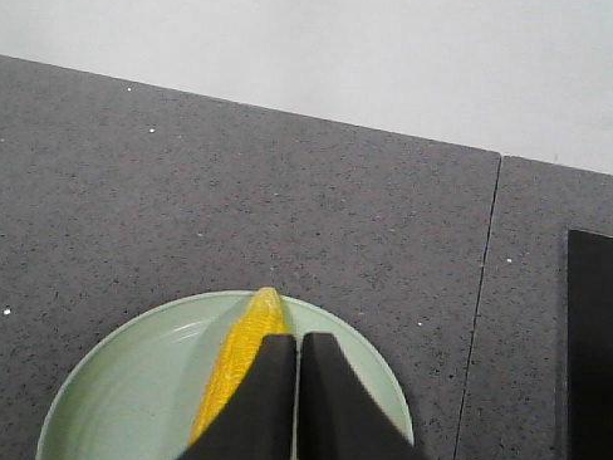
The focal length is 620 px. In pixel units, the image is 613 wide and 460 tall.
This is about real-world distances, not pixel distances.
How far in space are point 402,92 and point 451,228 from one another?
0.157 meters

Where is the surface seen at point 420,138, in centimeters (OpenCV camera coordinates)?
(11.2, -9.0, 61.5)

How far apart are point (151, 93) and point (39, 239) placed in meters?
0.245

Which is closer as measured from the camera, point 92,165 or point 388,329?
point 388,329

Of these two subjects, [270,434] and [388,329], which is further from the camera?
[388,329]

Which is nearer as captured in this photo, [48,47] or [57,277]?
[57,277]

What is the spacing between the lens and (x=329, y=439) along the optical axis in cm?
8.1

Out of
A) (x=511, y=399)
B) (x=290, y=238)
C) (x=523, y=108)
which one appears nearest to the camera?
(x=511, y=399)

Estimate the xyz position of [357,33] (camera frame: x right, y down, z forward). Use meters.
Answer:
(0.047, -0.182, 0.573)

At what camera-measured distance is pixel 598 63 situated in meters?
0.522

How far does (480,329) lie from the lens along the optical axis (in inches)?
16.91

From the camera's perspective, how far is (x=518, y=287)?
46.3 cm

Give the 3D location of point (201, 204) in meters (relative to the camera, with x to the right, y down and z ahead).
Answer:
(-0.089, -0.022, 0.525)

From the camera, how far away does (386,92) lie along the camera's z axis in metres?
0.601

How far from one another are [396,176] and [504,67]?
0.435ft

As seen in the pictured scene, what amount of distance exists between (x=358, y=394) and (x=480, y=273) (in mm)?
399

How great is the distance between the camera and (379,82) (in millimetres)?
597

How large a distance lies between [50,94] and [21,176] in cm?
14.8

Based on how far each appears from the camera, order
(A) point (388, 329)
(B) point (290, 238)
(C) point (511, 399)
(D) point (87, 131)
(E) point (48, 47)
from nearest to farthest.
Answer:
(C) point (511, 399), (A) point (388, 329), (B) point (290, 238), (D) point (87, 131), (E) point (48, 47)

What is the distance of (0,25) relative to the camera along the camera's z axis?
703 millimetres

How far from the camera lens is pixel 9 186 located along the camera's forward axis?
21.07 inches

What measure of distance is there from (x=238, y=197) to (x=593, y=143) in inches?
12.73

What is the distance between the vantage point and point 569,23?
20.06 inches
